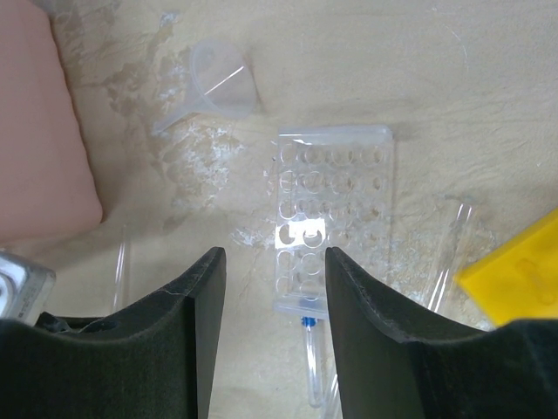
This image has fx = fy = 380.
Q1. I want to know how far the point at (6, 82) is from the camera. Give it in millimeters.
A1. Approximately 319 mm.

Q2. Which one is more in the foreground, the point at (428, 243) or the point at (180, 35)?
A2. That would be the point at (428, 243).

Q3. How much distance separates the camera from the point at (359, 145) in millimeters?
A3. Somewhere near 280 mm.

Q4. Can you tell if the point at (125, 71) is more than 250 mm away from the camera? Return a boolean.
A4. True

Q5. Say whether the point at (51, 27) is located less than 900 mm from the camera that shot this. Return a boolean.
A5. True

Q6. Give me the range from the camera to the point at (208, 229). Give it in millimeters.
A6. Maybe 338 mm.

